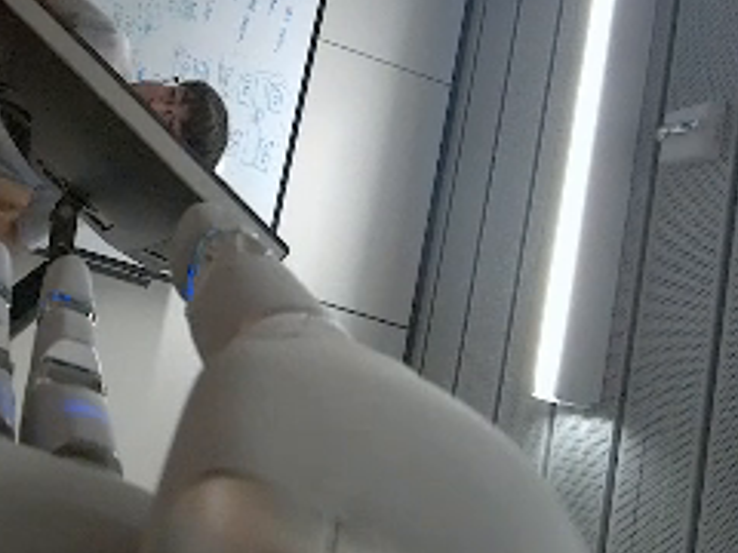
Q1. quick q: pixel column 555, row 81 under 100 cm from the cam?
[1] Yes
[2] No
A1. 2

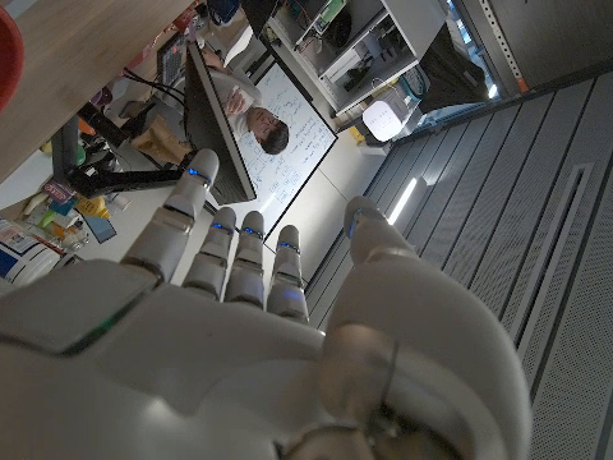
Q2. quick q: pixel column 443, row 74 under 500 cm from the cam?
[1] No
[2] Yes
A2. 2

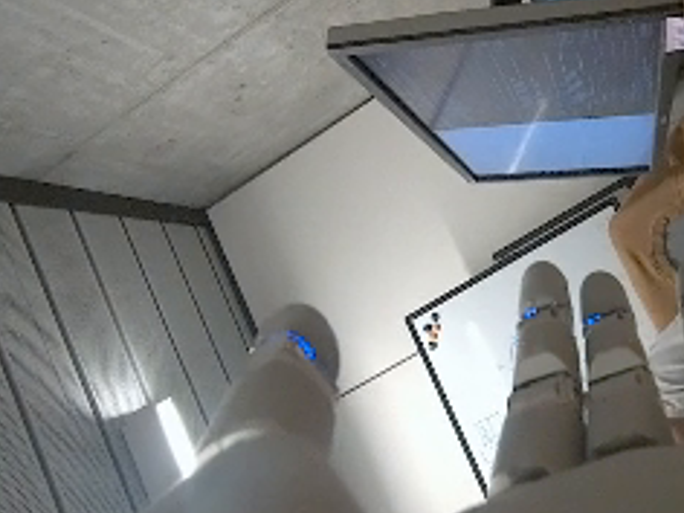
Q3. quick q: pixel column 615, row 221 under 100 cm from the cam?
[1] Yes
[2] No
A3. 2

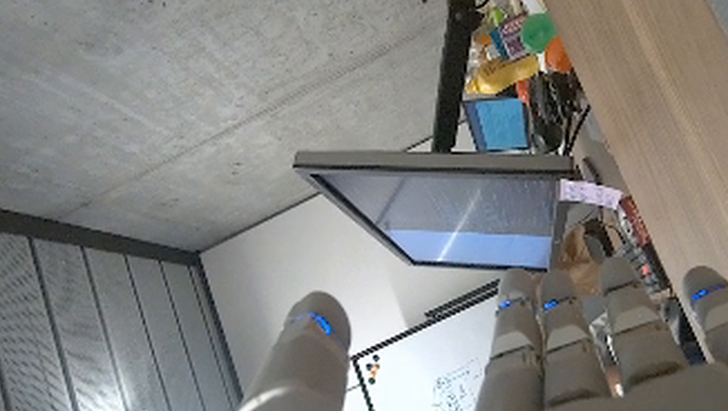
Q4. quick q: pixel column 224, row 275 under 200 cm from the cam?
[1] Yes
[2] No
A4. 2

